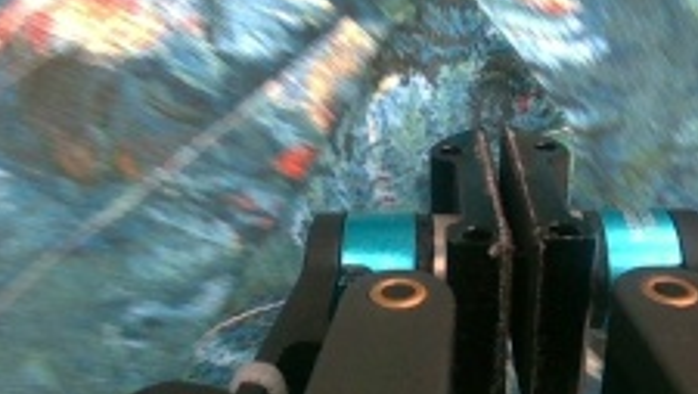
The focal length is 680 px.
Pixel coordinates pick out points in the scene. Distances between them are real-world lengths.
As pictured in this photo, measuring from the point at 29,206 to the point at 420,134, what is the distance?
0.07 metres

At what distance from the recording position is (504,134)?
11.2 centimetres

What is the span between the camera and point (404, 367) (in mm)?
62

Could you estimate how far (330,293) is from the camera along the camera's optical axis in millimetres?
83

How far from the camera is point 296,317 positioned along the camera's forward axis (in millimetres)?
79

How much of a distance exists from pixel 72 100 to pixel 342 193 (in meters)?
0.06

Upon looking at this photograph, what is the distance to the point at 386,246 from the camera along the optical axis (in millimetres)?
88

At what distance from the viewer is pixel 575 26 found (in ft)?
0.46

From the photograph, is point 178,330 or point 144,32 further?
point 144,32

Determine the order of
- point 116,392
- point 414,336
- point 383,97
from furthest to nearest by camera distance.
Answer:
point 383,97
point 116,392
point 414,336

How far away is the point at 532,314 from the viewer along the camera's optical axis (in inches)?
3.30

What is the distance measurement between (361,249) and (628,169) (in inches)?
2.53

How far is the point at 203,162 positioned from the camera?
12.9cm

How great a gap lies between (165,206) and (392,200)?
0.133ft

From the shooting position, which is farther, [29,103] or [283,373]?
[29,103]

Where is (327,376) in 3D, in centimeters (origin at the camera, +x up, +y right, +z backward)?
(-1.6, -0.2, -6.2)

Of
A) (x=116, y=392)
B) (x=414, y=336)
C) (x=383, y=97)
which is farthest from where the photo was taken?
(x=383, y=97)

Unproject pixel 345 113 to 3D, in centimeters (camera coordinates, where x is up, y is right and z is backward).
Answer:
(1.6, 0.0, -13.3)

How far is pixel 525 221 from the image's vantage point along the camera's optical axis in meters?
0.09

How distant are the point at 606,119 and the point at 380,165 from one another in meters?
0.05

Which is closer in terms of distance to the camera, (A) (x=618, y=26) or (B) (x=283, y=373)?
(B) (x=283, y=373)

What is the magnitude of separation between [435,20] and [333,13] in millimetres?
22

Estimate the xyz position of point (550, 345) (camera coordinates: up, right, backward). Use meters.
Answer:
(-0.019, 0.026, -0.084)
